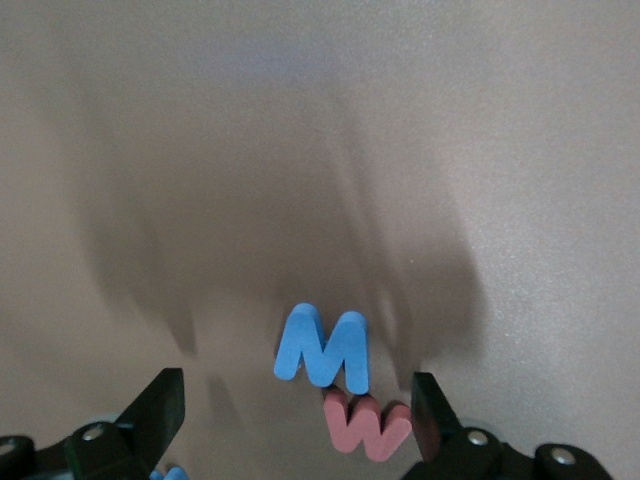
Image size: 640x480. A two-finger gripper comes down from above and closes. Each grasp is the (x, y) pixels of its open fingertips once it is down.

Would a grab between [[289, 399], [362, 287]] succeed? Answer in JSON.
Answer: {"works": false, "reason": "slips"}

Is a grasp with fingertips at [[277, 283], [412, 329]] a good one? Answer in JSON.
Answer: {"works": false, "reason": "slips"}

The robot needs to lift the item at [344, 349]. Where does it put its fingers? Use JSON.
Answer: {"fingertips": [[255, 336], [400, 357]]}

